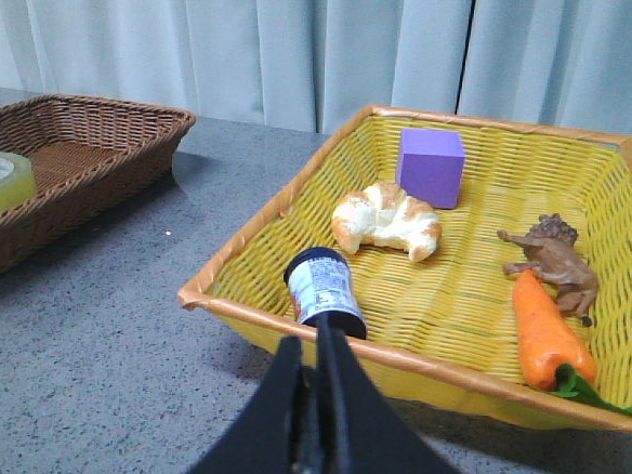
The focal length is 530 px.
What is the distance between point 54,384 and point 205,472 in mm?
328

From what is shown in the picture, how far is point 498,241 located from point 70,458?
1.275 ft

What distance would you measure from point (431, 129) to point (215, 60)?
36.6 centimetres

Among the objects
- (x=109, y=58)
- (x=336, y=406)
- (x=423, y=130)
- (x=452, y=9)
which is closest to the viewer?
(x=336, y=406)

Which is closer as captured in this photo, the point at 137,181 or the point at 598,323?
the point at 598,323

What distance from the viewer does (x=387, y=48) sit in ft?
2.341

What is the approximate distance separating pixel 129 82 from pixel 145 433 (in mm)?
704

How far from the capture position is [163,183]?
61.7cm

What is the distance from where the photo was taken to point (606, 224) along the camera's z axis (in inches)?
19.01

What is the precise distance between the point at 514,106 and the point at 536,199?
0.187 metres

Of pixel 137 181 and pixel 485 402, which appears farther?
pixel 137 181

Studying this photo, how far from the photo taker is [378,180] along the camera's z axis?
601 mm

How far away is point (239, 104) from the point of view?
81.3cm

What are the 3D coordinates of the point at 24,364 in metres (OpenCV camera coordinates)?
(-0.198, 0.086, 0.363)

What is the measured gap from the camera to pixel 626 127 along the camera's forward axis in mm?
666

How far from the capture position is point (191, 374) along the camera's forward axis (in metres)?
0.359

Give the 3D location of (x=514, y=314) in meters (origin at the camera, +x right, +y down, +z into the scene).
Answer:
(0.152, 0.059, 0.415)

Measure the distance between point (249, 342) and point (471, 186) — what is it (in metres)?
0.323

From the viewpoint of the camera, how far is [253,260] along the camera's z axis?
39.6 centimetres

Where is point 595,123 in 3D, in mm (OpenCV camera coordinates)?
(347, -140, 673)

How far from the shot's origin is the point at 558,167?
0.572 meters

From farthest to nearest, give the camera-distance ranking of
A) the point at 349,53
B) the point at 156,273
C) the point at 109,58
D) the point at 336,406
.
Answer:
the point at 109,58 > the point at 349,53 > the point at 156,273 > the point at 336,406

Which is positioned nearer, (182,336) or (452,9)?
(182,336)
